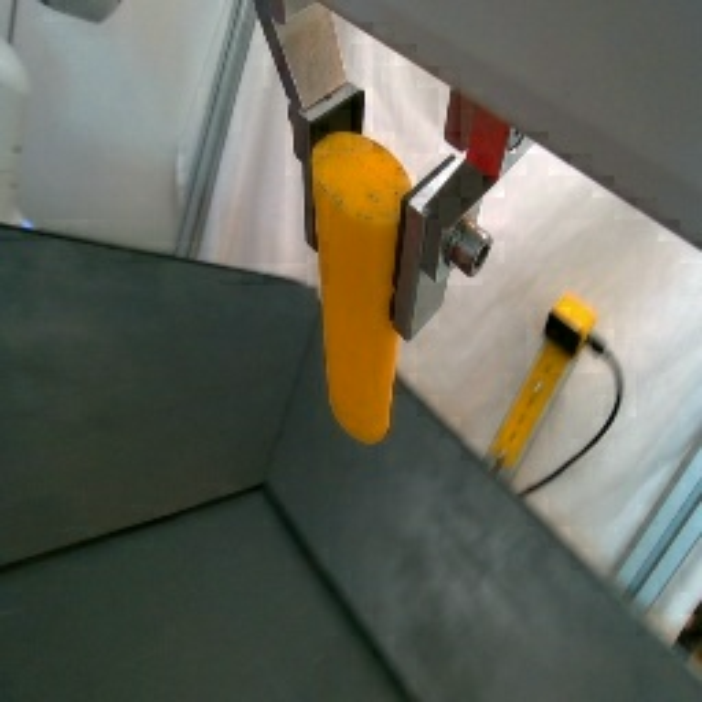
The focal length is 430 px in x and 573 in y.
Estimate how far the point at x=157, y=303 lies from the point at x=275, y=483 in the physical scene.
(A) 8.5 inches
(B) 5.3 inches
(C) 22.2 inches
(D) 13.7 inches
(A)
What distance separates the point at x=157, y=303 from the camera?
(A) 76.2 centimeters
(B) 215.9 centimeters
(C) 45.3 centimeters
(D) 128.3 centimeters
(C)
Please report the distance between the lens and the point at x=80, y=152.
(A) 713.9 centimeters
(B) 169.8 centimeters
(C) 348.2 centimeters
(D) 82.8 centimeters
(D)
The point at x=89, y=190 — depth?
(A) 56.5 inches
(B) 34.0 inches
(B)
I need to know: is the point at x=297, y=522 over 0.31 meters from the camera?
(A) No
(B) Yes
(B)
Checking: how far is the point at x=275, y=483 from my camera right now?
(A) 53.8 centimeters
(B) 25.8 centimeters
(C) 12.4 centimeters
(A)
